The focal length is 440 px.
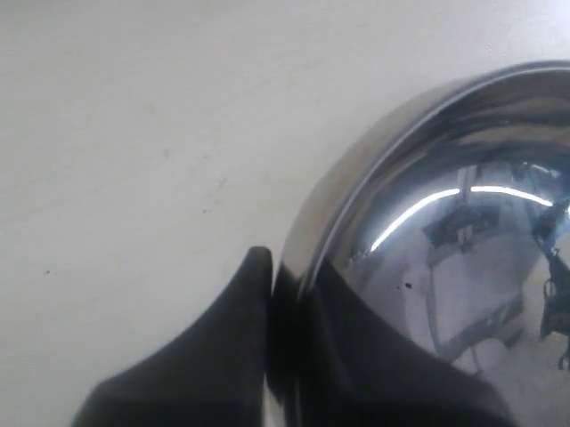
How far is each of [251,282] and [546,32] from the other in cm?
27.2

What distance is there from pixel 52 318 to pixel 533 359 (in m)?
0.18

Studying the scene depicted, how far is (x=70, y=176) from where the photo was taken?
6.96 inches

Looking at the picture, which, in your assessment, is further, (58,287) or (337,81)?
(337,81)

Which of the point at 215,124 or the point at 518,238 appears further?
the point at 215,124

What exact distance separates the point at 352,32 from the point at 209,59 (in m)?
0.08

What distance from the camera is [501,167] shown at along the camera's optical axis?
0.17m

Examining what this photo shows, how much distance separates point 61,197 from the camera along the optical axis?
17.5 cm

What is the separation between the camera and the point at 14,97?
172 mm

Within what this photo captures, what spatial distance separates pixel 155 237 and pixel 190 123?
5.2 centimetres

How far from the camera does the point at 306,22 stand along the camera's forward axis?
219mm

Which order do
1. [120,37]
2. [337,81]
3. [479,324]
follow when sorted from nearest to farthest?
[479,324], [120,37], [337,81]

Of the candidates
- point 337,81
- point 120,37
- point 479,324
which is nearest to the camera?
point 479,324

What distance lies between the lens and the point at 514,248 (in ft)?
0.55

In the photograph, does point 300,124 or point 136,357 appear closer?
point 136,357

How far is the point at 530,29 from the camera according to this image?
272mm

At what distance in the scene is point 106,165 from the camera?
18.2 cm

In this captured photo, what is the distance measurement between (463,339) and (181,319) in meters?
0.11

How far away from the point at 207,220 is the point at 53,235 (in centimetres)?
6.0

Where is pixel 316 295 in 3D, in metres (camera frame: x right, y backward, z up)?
(0.007, -0.096, -0.022)

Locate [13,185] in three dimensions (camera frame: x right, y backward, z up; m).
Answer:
(-0.103, -0.170, 0.003)

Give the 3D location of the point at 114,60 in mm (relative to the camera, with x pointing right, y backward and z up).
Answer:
(-71, -186, 56)

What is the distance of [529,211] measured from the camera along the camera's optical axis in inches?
6.67
